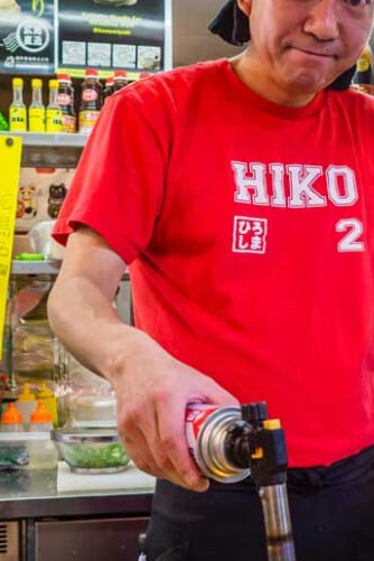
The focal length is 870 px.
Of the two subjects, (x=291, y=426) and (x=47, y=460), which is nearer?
(x=291, y=426)

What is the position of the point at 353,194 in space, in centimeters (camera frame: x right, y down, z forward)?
(33, -17, 173)

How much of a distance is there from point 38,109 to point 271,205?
7.55 feet

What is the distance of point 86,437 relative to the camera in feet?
9.11

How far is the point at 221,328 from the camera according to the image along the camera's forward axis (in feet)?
5.24

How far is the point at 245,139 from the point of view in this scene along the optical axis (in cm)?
171

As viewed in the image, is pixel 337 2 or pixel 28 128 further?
pixel 28 128

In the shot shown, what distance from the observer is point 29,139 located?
3.68 metres

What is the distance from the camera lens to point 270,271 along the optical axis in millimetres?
1628

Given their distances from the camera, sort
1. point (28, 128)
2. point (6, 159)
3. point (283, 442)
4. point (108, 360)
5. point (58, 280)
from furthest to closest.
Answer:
point (28, 128) → point (6, 159) → point (58, 280) → point (108, 360) → point (283, 442)

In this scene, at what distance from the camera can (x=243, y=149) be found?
170cm

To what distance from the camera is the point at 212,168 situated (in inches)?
65.6

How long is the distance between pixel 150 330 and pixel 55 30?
9.25 ft

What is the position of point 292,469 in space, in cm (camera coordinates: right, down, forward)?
(20, 35, 160)

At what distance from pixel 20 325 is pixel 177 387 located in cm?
256

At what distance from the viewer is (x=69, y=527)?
2528 mm

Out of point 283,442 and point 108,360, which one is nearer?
point 283,442

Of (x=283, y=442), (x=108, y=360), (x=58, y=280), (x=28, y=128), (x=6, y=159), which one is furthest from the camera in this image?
(x=28, y=128)

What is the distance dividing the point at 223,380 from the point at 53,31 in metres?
2.97

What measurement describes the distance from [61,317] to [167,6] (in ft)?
10.3

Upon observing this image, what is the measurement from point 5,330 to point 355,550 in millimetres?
2108

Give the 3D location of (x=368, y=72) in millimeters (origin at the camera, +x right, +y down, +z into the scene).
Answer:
(670, -763, 3235)

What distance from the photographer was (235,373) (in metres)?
1.59
